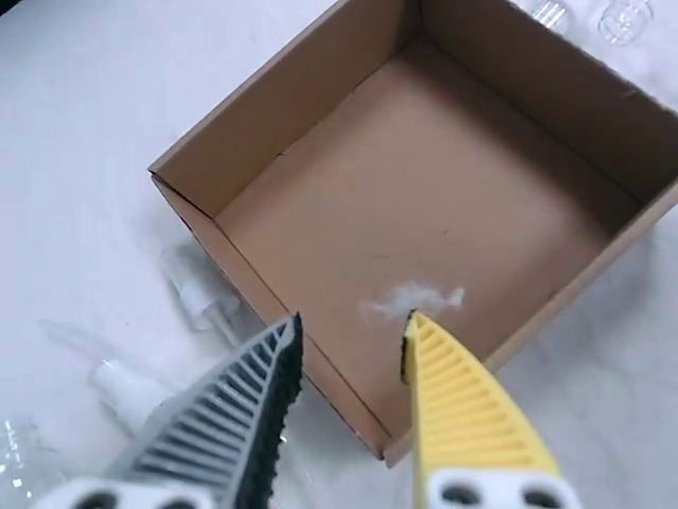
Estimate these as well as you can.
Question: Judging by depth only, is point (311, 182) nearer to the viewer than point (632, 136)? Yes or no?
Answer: No.

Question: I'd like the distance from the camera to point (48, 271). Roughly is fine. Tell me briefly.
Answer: 25 cm, roughly.

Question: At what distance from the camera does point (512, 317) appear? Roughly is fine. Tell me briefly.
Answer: About 21 cm from the camera.

